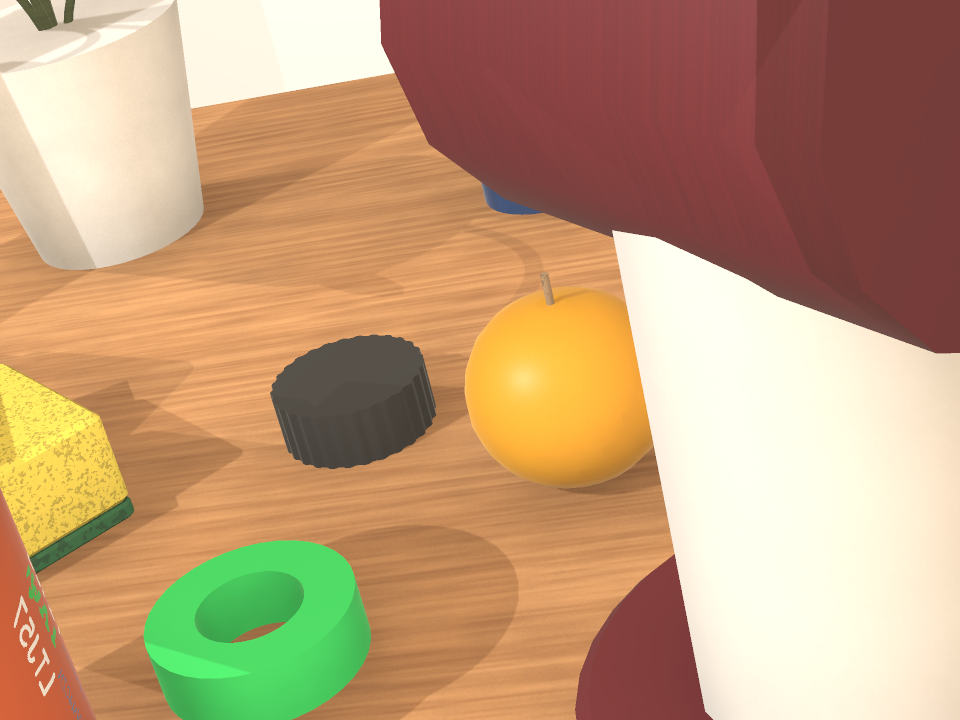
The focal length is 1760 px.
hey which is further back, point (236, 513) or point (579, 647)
point (236, 513)
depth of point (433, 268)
705mm
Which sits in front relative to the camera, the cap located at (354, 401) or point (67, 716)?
point (67, 716)
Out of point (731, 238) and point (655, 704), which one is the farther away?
point (655, 704)
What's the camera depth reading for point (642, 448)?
529mm
